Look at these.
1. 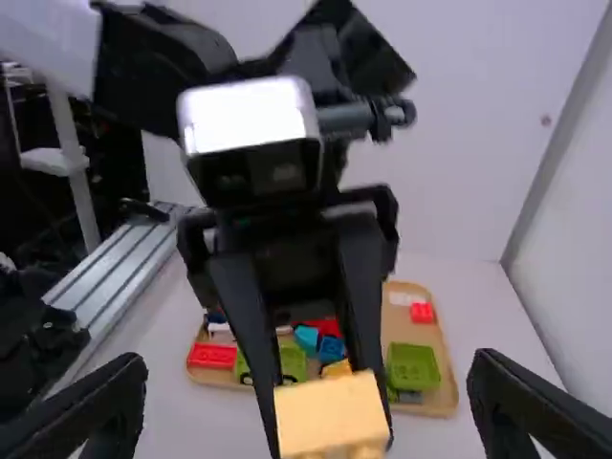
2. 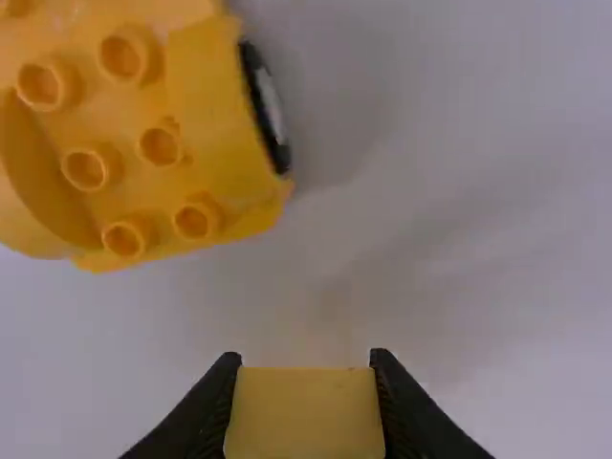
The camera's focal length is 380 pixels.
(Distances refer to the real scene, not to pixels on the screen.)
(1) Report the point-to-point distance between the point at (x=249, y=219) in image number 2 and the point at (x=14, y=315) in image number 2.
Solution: approximately 9.5 cm
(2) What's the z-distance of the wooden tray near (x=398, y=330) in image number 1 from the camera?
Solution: approximately 61.2 cm
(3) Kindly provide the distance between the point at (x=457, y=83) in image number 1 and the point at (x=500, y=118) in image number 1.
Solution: approximately 10.4 cm
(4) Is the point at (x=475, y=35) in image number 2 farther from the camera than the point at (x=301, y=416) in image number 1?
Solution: no
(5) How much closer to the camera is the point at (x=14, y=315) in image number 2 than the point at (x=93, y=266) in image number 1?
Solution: 51.7 cm
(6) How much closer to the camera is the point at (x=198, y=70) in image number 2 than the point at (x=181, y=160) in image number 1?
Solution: 73.0 cm
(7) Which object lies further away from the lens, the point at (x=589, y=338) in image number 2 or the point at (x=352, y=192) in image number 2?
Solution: the point at (x=589, y=338) in image number 2
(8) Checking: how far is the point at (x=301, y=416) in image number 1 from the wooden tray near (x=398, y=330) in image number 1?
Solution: approximately 53.2 cm
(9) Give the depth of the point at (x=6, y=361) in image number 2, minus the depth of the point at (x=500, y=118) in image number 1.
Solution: -54.0 cm
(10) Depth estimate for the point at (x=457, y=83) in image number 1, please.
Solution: approximately 65.0 cm
